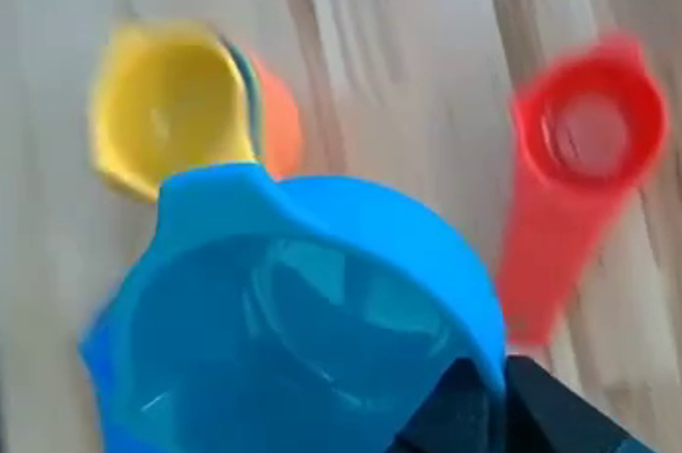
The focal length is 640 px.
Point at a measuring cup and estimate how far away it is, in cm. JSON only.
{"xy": [302, 304], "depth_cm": 12.9}
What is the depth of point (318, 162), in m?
0.324
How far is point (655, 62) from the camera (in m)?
0.291
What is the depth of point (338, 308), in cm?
12.8
